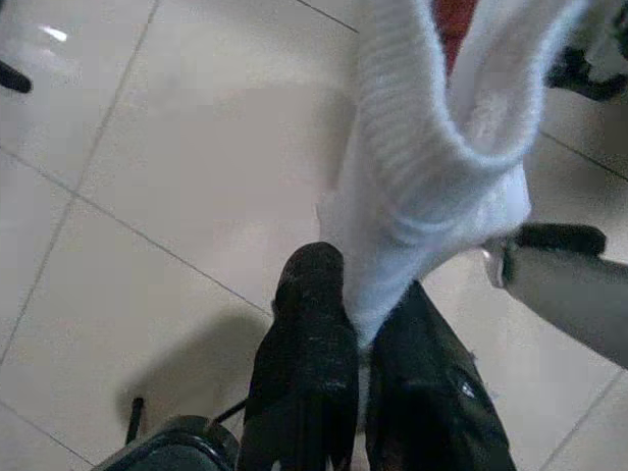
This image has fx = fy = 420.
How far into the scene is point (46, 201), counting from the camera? 85.3 centimeters
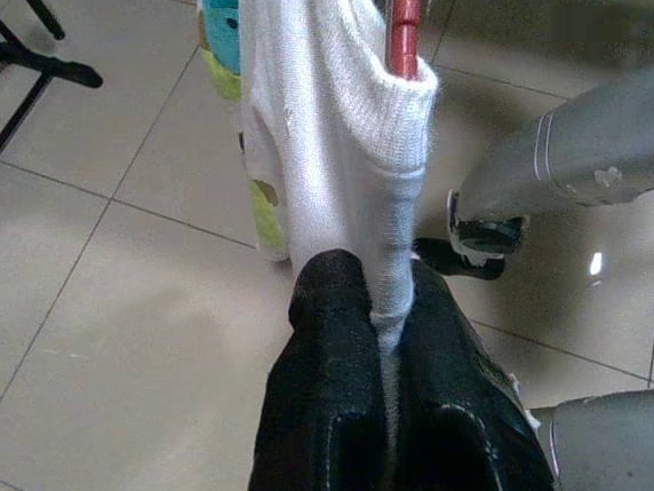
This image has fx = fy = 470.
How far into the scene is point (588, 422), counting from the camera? 32.2 centimeters
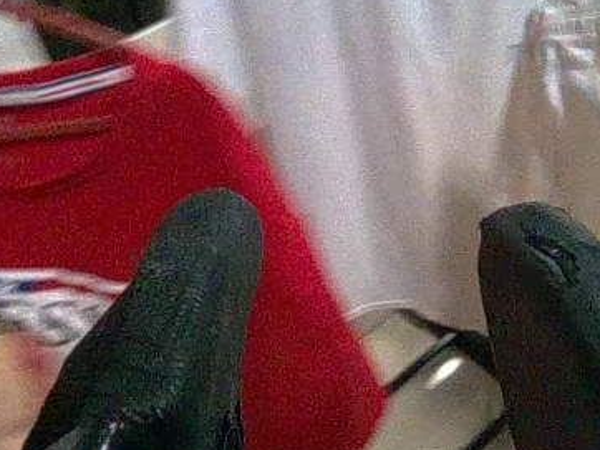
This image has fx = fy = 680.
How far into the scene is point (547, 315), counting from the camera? 7.5 centimeters
